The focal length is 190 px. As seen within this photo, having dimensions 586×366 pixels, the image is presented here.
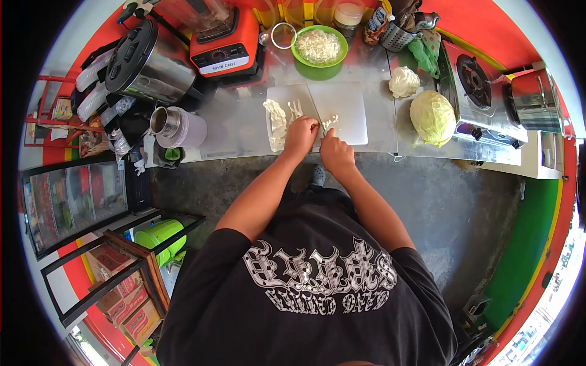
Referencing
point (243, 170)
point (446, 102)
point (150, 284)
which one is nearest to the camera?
point (446, 102)

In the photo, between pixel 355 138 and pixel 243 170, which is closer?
pixel 355 138

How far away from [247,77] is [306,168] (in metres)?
0.867

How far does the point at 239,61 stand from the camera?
43.9cm

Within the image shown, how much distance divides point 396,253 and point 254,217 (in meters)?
0.293

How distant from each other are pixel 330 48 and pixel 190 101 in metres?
0.522

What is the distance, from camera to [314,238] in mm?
296

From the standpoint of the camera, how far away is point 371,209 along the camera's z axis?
39.5cm

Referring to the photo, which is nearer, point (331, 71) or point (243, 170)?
point (331, 71)

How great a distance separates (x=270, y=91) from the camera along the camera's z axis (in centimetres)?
53.8

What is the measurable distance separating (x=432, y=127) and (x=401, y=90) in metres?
0.153

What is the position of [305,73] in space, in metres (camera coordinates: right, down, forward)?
(0.004, -0.407, 0.595)

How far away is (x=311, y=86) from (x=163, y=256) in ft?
4.852

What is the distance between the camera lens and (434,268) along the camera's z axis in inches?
57.15

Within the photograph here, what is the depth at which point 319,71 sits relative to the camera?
1.882ft

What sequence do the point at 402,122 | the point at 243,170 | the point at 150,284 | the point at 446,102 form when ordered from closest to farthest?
the point at 446,102
the point at 402,122
the point at 150,284
the point at 243,170

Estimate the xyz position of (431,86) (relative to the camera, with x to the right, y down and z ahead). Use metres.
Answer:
(0.511, -0.397, 0.546)

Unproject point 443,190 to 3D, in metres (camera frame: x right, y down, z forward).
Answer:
(1.236, 0.043, 1.328)

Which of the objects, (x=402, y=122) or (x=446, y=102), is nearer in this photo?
(x=446, y=102)

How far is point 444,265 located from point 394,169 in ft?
4.040

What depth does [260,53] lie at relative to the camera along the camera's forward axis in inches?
21.47

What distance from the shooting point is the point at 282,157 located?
447 mm

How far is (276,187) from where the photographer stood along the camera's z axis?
1.312ft
